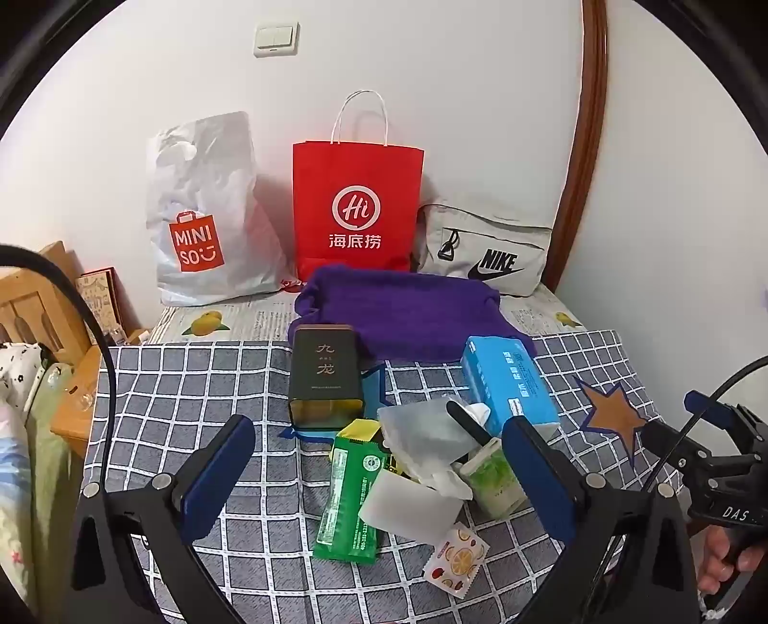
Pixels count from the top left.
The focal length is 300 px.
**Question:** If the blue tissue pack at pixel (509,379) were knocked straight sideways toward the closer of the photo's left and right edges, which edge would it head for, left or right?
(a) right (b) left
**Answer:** a

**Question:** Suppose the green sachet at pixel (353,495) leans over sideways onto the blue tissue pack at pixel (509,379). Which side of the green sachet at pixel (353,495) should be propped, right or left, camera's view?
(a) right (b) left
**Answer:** a

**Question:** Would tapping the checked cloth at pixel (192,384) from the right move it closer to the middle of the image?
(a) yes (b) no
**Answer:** b

